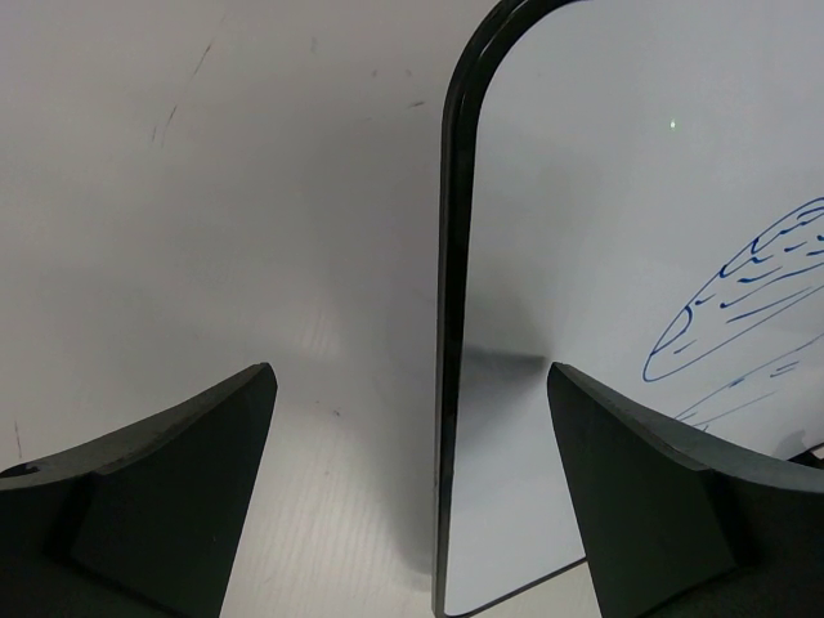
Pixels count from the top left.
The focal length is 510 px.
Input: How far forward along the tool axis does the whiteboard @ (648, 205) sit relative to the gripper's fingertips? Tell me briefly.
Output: Roughly 2.3 centimeters.
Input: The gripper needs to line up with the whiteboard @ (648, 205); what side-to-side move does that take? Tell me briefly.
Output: Maybe 6.2 centimeters right.
